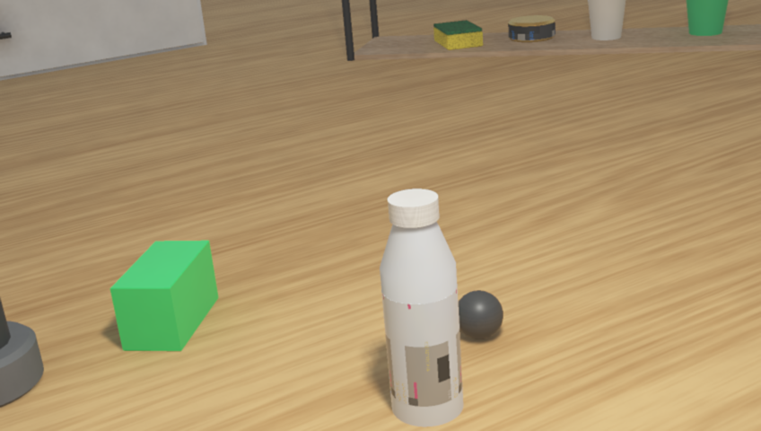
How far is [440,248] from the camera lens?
53.0 centimetres

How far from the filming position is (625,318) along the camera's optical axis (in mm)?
669

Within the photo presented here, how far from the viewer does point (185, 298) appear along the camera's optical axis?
0.685m

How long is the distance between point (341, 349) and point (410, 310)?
142 millimetres

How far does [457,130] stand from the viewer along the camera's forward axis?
116.2 cm

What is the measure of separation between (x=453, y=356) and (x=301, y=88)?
96.6 centimetres

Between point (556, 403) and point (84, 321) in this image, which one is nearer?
point (556, 403)

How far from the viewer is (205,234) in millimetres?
894

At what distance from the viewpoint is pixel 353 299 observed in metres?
0.735

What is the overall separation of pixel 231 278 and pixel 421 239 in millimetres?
313

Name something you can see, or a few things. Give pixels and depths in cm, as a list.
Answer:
- bottle (421, 313): 53.2 cm
- ball (479, 314): 63.7 cm

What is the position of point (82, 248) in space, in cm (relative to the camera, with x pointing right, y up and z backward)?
(-29.7, -3.3, -88.7)

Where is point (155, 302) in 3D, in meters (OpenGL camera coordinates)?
(-0.167, -0.064, -0.663)

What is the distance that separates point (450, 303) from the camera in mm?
539

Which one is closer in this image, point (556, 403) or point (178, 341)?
point (556, 403)

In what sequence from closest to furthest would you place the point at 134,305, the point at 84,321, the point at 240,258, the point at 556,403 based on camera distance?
1. the point at 556,403
2. the point at 134,305
3. the point at 84,321
4. the point at 240,258

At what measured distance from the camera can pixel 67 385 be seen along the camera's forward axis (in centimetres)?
64.3

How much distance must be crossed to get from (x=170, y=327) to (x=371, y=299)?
0.537ft
